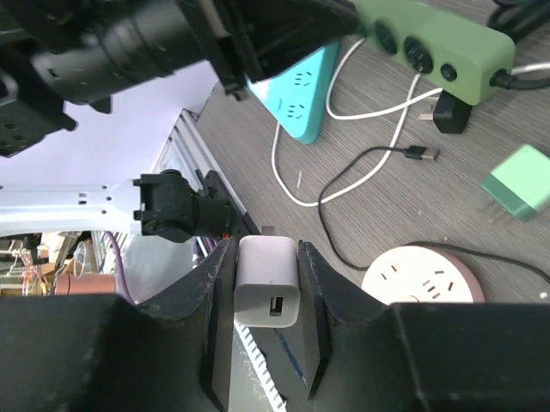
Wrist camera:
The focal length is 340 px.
the spot at pixel 308,235 depth estimate:
42.1 centimetres.
the spot at pixel 398,231 behind the spot at pixel 480,202 (depth):
5.1 centimetres.
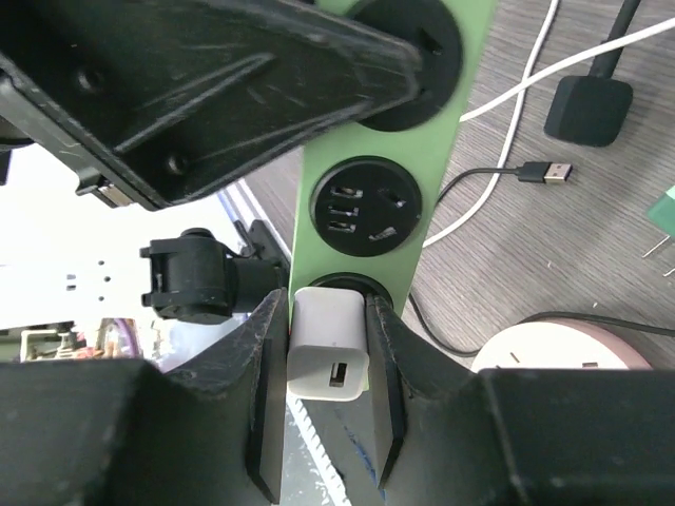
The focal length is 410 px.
the spot at pixel 164,94 depth estimate:
10.8 centimetres.
the spot at pixel 525,23 behind the spot at pixel 374,85 (depth):
17.0 centimetres.
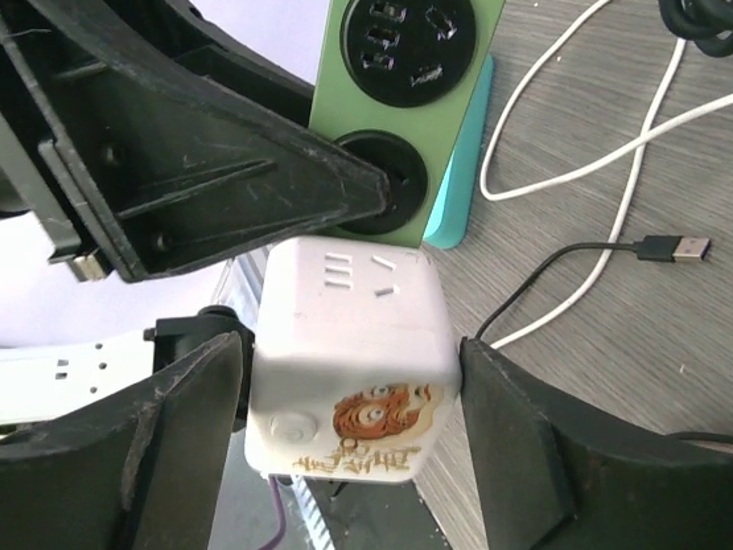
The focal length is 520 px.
the spot at pixel 618,364 depth estimate:
26.4 centimetres.
the spot at pixel 213,0 behind the spot at pixel 402,290 (depth):
38.5 centimetres.
